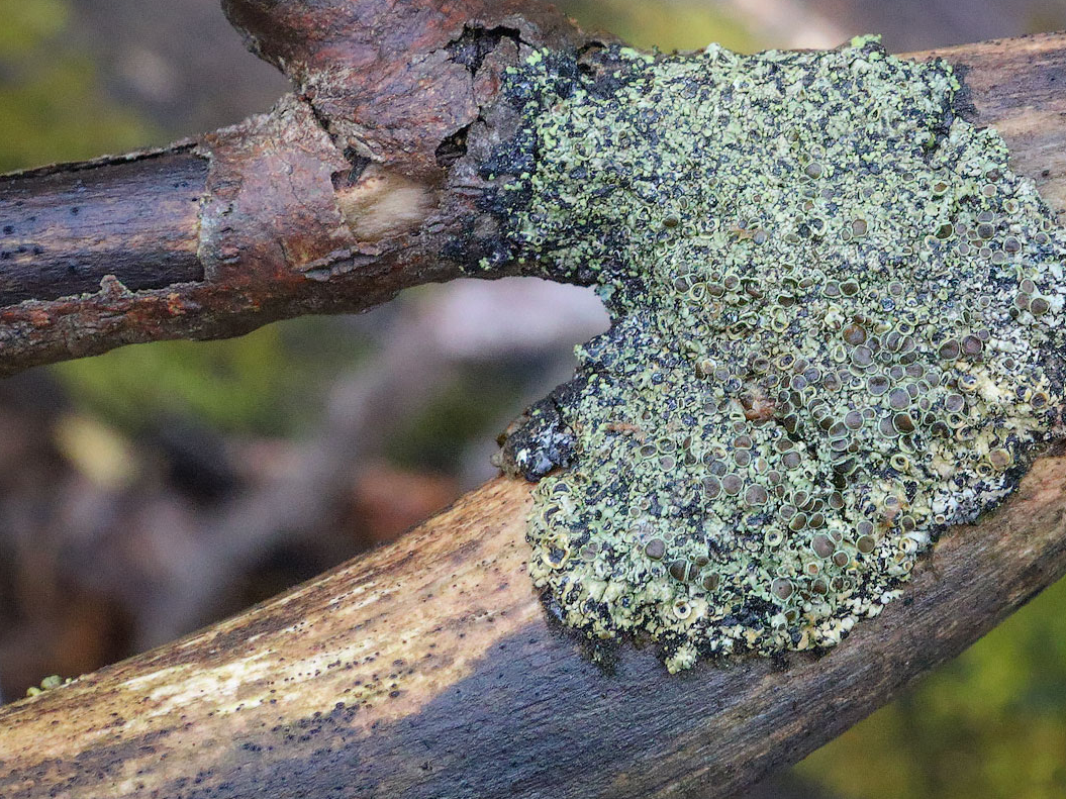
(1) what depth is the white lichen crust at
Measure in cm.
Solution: 9.3 cm.
